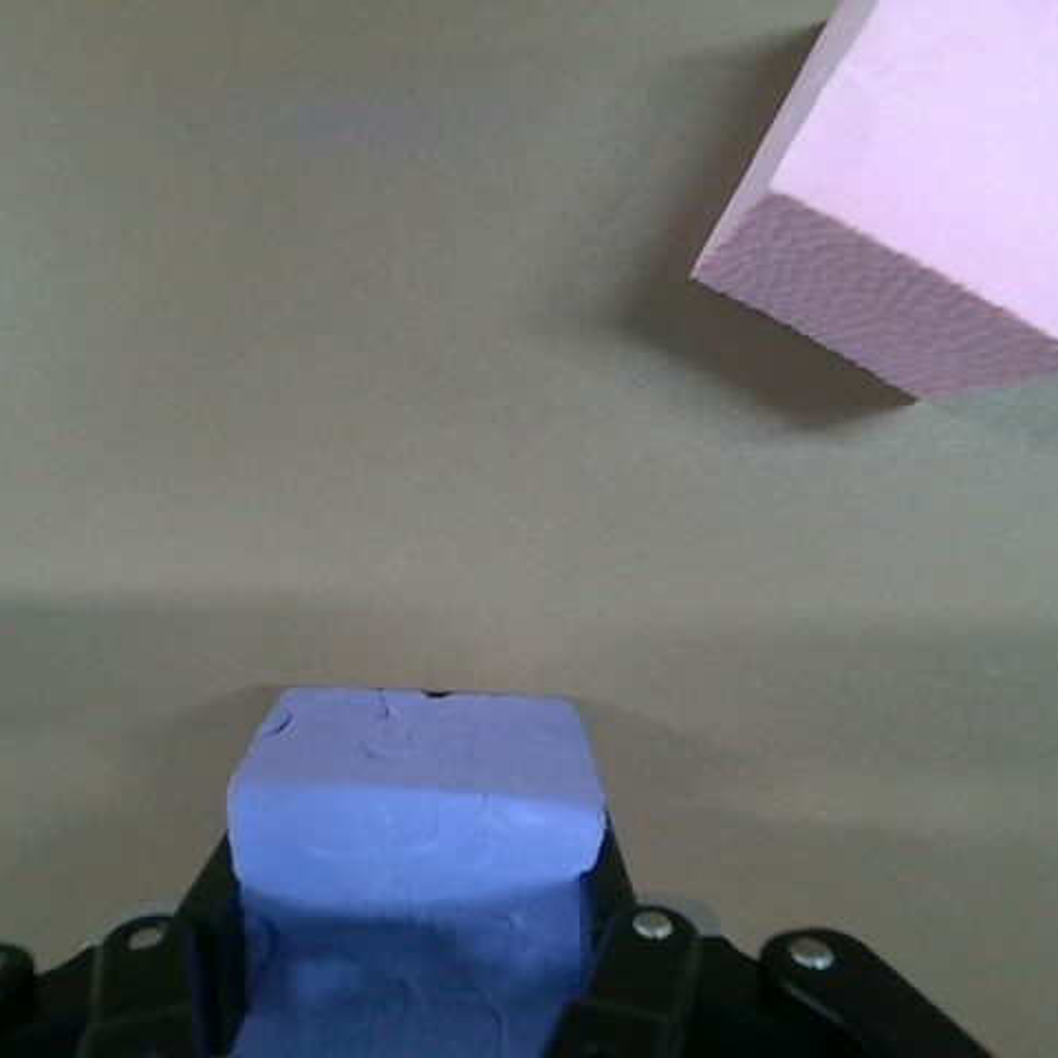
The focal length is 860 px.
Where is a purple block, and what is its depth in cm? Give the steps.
Position in the image: (417, 836)
Edges: (236, 873), (585, 873)
Size in pixels = 585 − 236 = 349 px
Real size ≈ 5.3 cm
Depth = focal length × real size / size in pixels = 860 × 5.3 / 349 = 13.1 cm
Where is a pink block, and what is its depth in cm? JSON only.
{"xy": [955, 203], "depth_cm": 12.7}
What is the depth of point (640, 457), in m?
0.191
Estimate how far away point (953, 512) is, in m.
0.189
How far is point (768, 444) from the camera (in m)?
0.189
